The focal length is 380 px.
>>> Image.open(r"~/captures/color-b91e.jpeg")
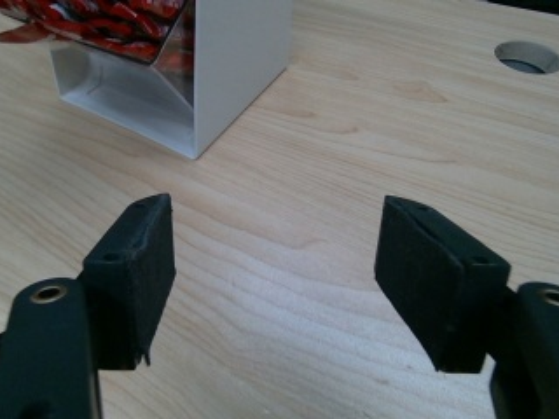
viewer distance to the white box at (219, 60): 0.223 metres
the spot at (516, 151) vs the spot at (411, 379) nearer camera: the spot at (411, 379)
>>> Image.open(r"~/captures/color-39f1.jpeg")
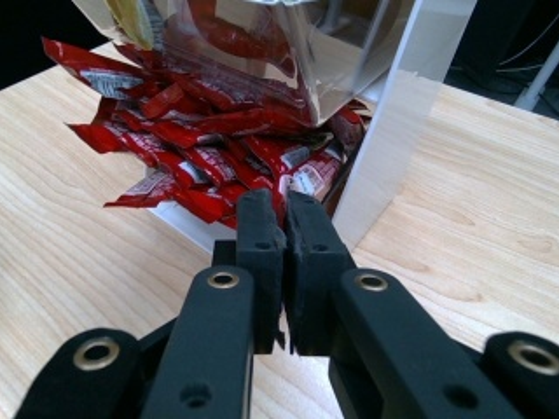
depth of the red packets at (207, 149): 0.166 metres
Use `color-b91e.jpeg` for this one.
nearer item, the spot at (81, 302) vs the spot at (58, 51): the spot at (81, 302)
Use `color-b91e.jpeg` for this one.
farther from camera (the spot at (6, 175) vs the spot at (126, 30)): the spot at (6, 175)
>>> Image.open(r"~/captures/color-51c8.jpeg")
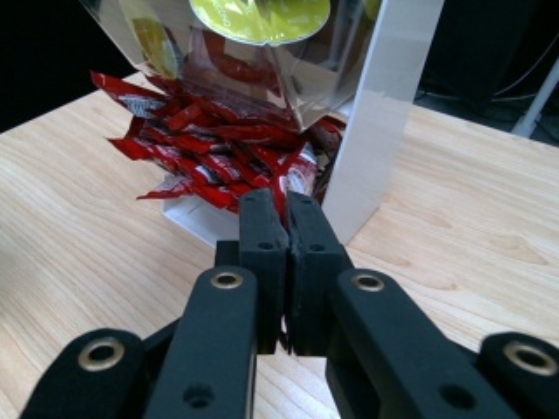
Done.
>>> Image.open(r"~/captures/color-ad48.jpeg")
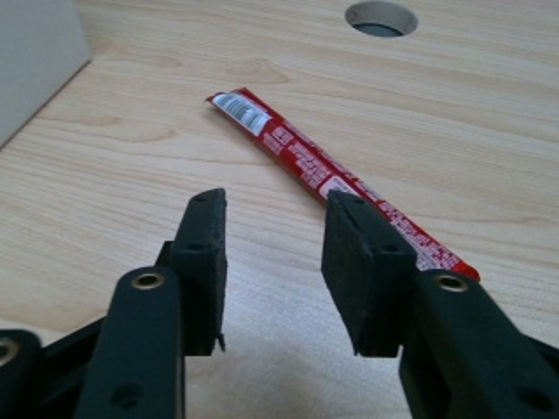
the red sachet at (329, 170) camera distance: 0.170 metres
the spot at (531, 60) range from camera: 0.252 metres
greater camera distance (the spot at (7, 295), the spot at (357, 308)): the spot at (7, 295)
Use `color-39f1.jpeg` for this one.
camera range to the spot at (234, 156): 0.169 metres
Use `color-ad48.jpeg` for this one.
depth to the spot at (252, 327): 0.139 metres
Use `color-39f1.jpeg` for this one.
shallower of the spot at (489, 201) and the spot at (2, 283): the spot at (2, 283)
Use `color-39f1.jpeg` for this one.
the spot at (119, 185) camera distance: 0.285 metres
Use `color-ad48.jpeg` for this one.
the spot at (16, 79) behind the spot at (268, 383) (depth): 0.049 metres
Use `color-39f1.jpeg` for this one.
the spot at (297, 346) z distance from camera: 0.085 metres
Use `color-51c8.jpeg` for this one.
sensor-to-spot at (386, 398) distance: 0.056 metres
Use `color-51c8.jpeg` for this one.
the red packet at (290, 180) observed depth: 0.184 metres
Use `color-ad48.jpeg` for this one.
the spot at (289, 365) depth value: 0.132 metres
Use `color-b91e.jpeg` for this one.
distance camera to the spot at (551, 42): 0.346 metres
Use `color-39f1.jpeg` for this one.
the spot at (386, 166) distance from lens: 0.214 metres
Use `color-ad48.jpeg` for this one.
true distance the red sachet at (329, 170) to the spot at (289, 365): 0.083 metres
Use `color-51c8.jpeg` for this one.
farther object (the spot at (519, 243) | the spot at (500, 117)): the spot at (500, 117)
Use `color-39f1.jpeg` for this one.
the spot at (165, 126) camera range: 0.168 metres
